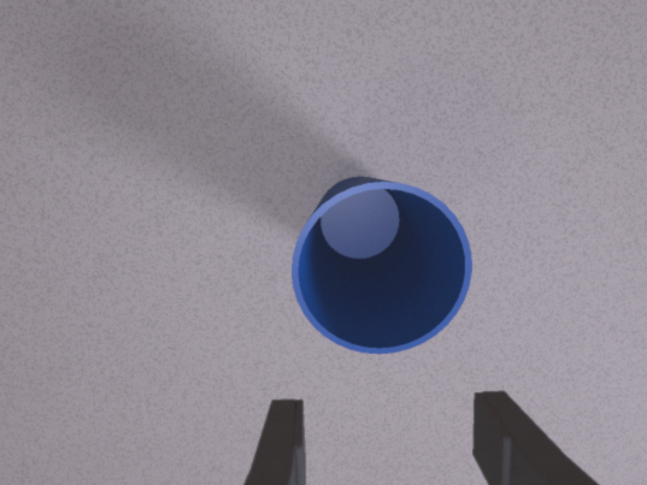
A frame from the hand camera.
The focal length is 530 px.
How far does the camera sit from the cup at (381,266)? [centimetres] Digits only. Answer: 32.3
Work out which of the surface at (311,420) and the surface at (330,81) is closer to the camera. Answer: surface at (330,81)
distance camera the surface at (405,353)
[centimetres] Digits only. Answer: 36.4
